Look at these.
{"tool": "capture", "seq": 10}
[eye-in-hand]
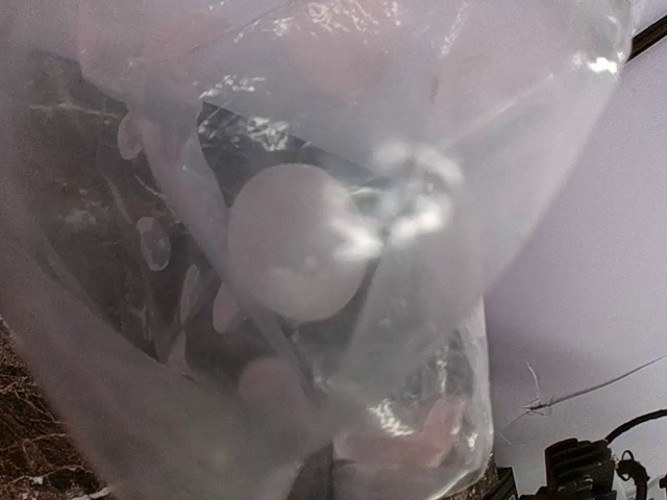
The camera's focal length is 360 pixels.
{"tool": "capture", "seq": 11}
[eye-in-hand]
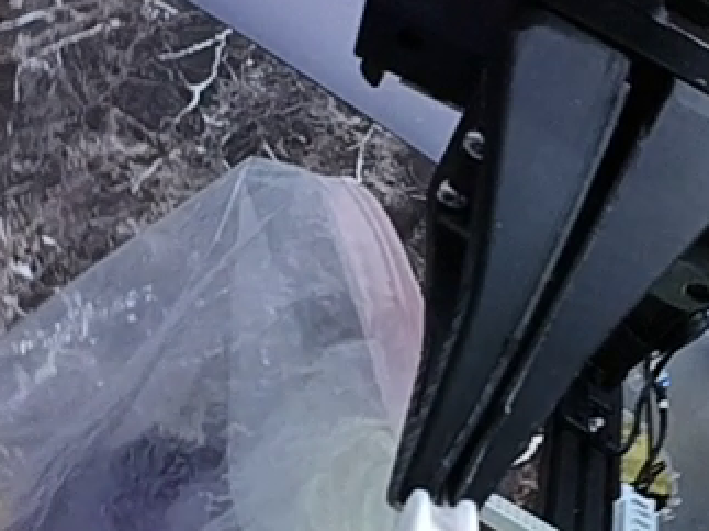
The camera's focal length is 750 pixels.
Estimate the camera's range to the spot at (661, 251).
roughly 11cm
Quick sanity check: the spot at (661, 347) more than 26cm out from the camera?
yes
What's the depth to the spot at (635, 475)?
roughly 59cm
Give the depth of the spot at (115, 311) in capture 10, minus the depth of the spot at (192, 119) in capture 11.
-40cm
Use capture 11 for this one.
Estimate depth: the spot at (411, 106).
roughly 80cm
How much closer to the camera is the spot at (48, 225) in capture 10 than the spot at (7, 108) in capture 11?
32cm
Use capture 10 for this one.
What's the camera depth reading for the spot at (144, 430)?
roughly 18cm
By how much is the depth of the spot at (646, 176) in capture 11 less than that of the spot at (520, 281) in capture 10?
59cm
